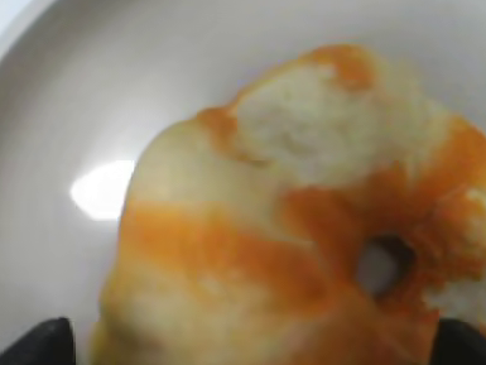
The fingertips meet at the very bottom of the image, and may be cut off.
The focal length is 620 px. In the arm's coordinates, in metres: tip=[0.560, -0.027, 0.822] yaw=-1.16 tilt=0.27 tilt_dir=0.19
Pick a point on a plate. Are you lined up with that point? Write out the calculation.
Plate: at (11, 171)
Spot straight below the gripper: (249, 364)
Offset right in the picture: about -0.053 m
Offset up in the picture: about 0.035 m
Picture right, in the arm's axes = (cos(yaw), sin(yaw)) = (cos(-1.16), sin(-1.16)) = (0.399, -0.917)
Picture up, in the arm's axes = (-sin(yaw), cos(yaw)) = (0.917, 0.399)
Move = offset right * picture right + offset up * picture up = -0.053 * (0.399, -0.917) + 0.035 * (0.917, 0.399) = (0.011, 0.063) m
New position = tip + move = (0.560, -0.027) + (0.011, 0.063) = (0.571, 0.036) m
Length of the move = sqrt(0.011^2 + 0.063^2) = 0.064 m
Lined up (within 0.02 m)? 0.064 >= 0.02, so no
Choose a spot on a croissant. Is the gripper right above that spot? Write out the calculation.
Croissant: at (313, 284)
Spot straight below the gripper: (249, 364)
Offset right in the picture: about 0.012 m
Offset up in the picture: about 0.015 m
Picture right, in the arm's axes = (cos(yaw), sin(yaw)) = (cos(-1.16), sin(-1.16)) = (0.399, -0.917)
Picture up, in the arm's axes = (-sin(yaw), cos(yaw)) = (0.917, 0.399)
Move = offset right * picture right + offset up * picture up = 0.012 * (0.399, -0.917) + 0.015 * (0.917, 0.399) = (0.019, -0.005) m
New position = tip + move = (0.560, -0.027) + (0.019, -0.005) = (0.579, -0.032) m
Length of the move = sqrt(0.019^2 + (-0.005)^2) = 0.01965 m
Lined up (within 0.02 m)? 0.01965 < 0.02, so yes
